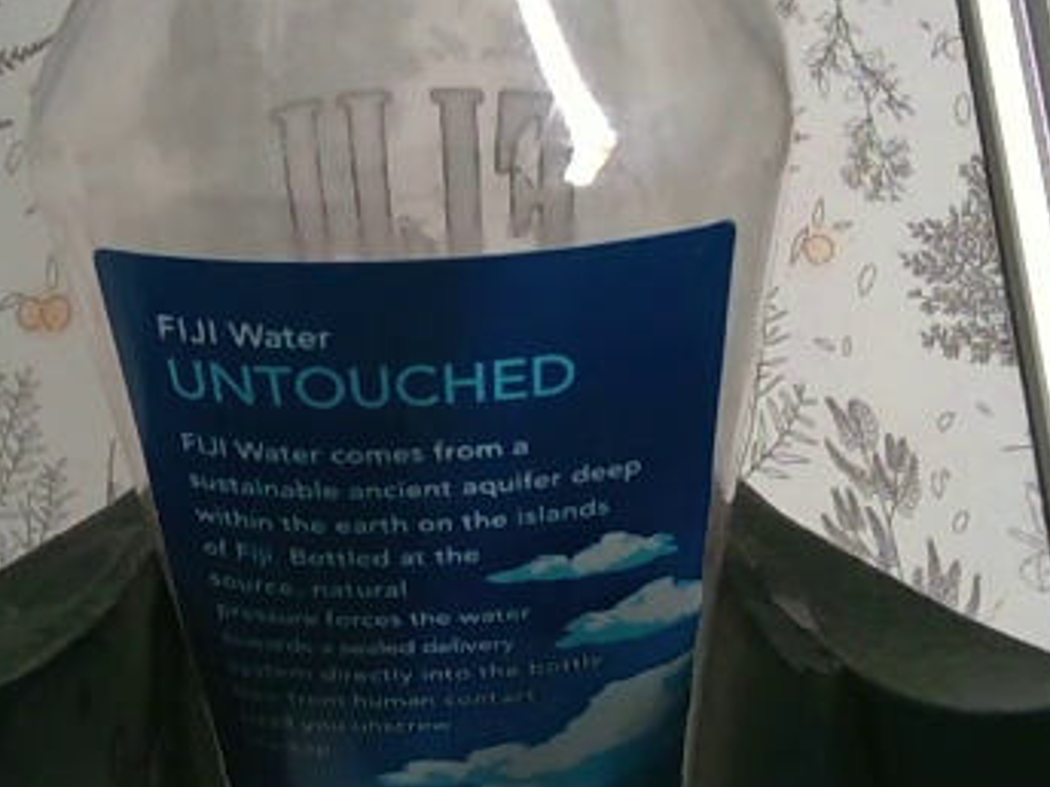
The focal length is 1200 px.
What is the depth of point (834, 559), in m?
0.096
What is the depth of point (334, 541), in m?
0.083
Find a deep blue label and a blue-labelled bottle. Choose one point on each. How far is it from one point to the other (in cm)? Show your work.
Deep blue label: at (434, 486), depth ≈ 8.0 cm
Blue-labelled bottle: at (413, 120), depth ≈ 7.2 cm
Offset in the image plane ≈ 2.3 cm
Depth offset = 8.0 - 7.2 = 0.8 cm
Distance = √(offset in the image plane² + depth offset²) = √(2.3² + 0.8²) = 2.4 cm
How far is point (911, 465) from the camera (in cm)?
30.0
